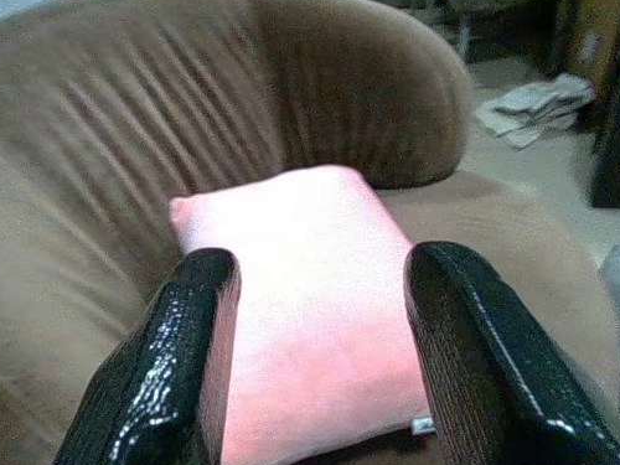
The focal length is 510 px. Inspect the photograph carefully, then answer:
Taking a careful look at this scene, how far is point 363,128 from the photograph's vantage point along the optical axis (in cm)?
77.8

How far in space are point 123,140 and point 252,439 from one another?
39.5cm

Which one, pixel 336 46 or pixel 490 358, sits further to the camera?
pixel 336 46

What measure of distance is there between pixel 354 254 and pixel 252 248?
0.339ft

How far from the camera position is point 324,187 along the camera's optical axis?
60.1 cm

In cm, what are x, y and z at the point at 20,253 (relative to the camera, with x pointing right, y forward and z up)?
(-26.0, 44.1, -1.9)

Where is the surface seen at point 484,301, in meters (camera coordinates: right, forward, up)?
(0.025, 0.076, -0.010)

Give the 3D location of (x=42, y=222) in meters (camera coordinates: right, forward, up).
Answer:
(-0.265, 0.486, 0.010)

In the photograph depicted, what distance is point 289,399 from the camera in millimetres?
384

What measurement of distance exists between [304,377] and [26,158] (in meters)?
0.366

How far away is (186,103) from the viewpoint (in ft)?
2.208

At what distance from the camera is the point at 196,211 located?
60.7 cm

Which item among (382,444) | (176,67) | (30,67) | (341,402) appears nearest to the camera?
(341,402)

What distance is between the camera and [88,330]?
0.455 meters

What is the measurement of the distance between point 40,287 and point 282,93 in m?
0.454

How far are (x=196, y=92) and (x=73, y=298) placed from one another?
0.340m

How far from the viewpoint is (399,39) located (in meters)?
0.745

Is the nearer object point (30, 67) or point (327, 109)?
point (30, 67)

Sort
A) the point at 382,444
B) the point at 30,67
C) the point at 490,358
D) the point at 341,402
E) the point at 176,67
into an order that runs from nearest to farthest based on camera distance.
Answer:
the point at 490,358
the point at 341,402
the point at 382,444
the point at 30,67
the point at 176,67

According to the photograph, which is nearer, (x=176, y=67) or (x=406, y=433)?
(x=406, y=433)

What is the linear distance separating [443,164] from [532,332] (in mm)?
778

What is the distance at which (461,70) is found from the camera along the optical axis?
2.561 feet

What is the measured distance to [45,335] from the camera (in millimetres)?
399
